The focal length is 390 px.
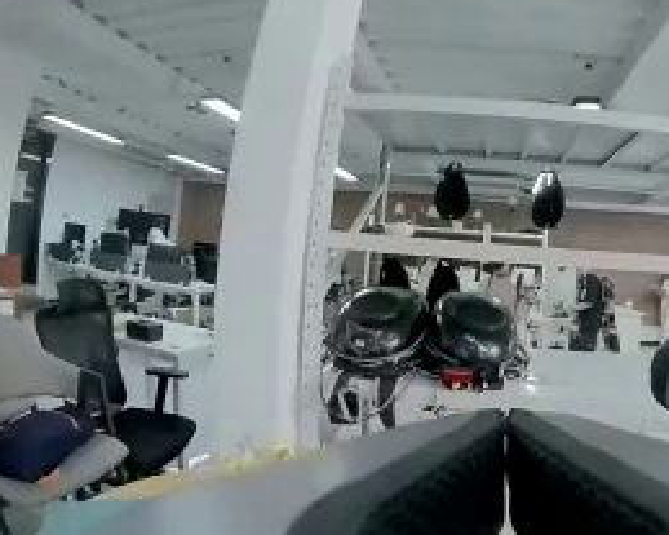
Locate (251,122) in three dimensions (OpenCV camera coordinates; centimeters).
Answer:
(-25.9, -41.3, 116.5)

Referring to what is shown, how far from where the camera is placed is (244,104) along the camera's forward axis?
1177 millimetres

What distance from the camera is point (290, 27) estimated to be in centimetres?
112.3

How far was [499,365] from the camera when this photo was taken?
1.05 m

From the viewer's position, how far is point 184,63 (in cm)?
352.2

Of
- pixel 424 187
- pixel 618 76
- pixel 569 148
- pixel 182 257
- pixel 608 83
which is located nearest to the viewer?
pixel 569 148

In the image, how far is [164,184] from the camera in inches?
246.69

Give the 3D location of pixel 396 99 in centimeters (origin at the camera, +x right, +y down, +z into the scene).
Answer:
(15.9, -49.6, 109.8)

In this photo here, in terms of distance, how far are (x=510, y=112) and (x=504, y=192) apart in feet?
12.21

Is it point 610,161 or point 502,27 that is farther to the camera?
point 502,27

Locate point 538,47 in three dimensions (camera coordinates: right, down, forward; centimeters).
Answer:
(126.1, -148.5, 209.6)

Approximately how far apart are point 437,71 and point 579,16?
1299 millimetres

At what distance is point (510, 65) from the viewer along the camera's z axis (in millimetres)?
2442

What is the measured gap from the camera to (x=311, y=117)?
1.14m

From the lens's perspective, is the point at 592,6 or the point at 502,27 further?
the point at 502,27

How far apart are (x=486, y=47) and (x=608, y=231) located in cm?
310.1

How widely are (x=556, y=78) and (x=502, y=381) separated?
253.3 cm

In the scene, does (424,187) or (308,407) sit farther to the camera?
(424,187)

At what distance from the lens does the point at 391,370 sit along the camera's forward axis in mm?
1145

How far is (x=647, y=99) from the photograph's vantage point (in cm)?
223.0

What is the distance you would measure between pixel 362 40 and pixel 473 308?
220.2cm

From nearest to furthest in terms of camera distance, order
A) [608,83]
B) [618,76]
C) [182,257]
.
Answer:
[618,76], [608,83], [182,257]

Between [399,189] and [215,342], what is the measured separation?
3719mm
